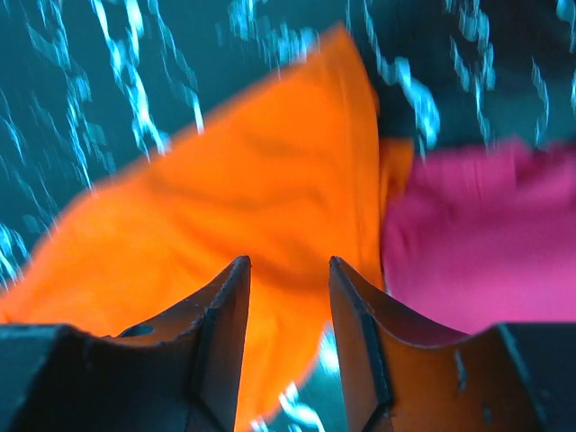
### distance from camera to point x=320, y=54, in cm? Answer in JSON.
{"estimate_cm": 22.4}

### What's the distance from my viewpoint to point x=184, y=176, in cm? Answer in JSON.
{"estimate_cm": 24.4}

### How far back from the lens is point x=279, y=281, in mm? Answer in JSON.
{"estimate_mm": 221}

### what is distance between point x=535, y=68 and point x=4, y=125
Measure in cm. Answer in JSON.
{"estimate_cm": 41.1}

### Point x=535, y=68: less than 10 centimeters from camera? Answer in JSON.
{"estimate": false}

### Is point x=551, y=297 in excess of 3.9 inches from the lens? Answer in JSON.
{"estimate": true}

